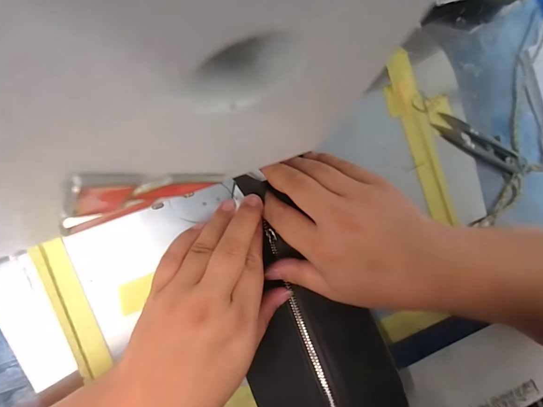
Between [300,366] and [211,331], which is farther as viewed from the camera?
[300,366]

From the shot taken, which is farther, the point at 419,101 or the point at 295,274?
the point at 419,101

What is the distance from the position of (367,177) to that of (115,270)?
213 millimetres

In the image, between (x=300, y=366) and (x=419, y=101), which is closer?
(x=300, y=366)

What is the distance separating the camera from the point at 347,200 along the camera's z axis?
0.727ft

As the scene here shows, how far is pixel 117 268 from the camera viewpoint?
262 mm

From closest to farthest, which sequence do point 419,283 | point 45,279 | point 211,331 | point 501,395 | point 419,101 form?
1. point 211,331
2. point 419,283
3. point 45,279
4. point 419,101
5. point 501,395

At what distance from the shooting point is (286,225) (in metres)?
0.240

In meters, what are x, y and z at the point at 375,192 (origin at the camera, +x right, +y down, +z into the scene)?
(0.074, -0.008, 0.230)

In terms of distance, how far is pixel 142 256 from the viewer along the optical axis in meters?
0.266

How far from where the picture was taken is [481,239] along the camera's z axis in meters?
0.254

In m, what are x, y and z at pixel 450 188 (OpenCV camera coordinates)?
(0.174, -0.015, 0.310)

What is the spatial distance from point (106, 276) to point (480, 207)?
348mm

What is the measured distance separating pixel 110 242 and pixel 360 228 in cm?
19.6

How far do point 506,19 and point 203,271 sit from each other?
0.369 m

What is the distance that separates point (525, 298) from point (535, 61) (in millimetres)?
246

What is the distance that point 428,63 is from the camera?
31.9cm

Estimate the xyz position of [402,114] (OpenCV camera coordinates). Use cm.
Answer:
(12.2, -8.3, 29.9)

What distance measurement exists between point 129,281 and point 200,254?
79 mm

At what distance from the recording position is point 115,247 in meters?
0.261

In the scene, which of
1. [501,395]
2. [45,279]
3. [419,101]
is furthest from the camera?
[501,395]

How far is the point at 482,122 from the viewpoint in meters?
0.325

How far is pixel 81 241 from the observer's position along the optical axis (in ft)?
0.833
